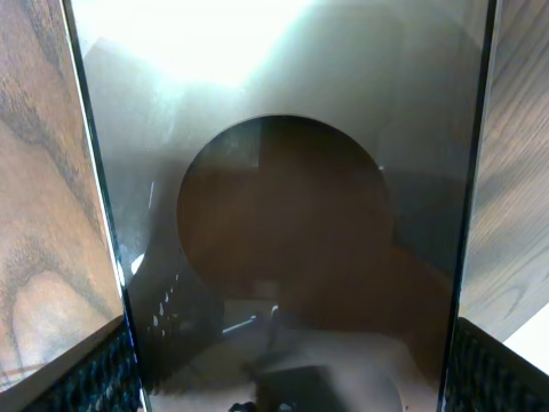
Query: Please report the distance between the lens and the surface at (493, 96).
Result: roughly 215 mm
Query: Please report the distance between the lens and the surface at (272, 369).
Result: roughly 87 mm
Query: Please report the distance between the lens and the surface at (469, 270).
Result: roughly 365 mm
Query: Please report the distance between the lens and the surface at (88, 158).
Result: roughly 191 mm
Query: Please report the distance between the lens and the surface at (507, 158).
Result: roughly 257 mm
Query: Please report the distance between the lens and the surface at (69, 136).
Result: roughly 181 mm
